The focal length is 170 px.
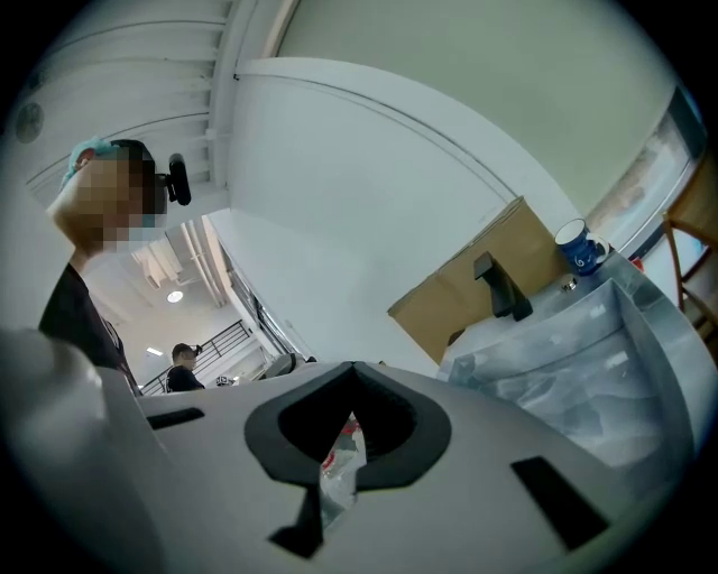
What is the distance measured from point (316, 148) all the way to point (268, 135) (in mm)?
434

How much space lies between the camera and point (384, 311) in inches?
30.17

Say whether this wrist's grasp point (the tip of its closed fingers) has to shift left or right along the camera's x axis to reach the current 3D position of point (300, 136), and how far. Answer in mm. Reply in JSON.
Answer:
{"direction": "left", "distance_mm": 247}

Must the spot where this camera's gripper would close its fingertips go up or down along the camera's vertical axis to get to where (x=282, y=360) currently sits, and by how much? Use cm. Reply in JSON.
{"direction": "down", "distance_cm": 5.6}

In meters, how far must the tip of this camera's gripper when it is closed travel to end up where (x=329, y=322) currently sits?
1.11

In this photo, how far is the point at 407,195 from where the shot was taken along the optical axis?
1.539 feet

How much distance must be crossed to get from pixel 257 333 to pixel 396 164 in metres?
6.70

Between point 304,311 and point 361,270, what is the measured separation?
82.7cm

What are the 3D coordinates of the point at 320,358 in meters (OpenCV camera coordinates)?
(-0.409, 0.814, 1.728)

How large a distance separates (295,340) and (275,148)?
1974 mm

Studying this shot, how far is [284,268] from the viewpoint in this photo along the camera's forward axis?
48.78 inches

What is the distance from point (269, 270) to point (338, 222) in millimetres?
1081

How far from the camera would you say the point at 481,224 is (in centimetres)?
37.8

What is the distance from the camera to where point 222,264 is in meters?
4.83

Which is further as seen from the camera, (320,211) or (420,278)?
(320,211)

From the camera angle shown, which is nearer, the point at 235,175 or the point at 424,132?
the point at 424,132

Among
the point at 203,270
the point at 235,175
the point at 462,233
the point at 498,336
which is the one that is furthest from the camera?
the point at 203,270

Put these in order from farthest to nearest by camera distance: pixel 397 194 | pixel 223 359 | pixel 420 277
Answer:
pixel 223 359, pixel 420 277, pixel 397 194

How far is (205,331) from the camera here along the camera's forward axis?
5.34m

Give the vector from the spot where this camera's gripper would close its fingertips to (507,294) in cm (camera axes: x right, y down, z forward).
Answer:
(27.4, -3.4, 13.8)

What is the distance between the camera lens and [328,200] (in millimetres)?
667

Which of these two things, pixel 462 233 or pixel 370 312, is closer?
pixel 462 233

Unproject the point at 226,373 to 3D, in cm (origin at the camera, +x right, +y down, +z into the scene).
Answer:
(-506.9, 348.6, 507.6)

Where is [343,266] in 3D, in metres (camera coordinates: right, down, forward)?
(-0.067, -0.082, 0.798)

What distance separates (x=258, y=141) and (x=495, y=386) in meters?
1.56

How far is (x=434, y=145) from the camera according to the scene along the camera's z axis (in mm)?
351

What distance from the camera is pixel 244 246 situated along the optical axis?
1663 mm
